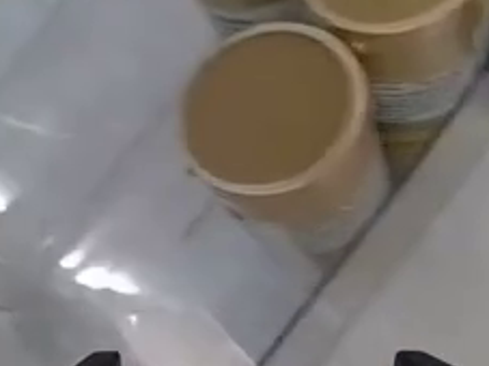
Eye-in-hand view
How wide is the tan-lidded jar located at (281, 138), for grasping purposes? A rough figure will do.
About 7 cm.
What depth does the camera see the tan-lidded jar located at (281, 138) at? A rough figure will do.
It's 21 cm away.
